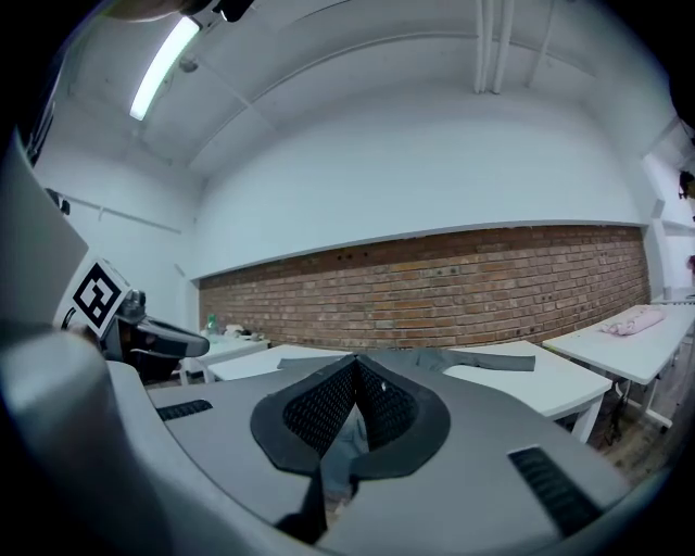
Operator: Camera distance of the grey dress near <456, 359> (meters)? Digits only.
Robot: 0.607
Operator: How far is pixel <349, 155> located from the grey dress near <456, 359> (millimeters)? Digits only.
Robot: 1453
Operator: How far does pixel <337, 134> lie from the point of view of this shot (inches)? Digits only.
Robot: 45.1
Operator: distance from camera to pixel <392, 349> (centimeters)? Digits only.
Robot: 96.0
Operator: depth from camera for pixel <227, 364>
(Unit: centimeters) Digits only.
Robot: 70.9
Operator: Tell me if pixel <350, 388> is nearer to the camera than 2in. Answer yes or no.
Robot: No.
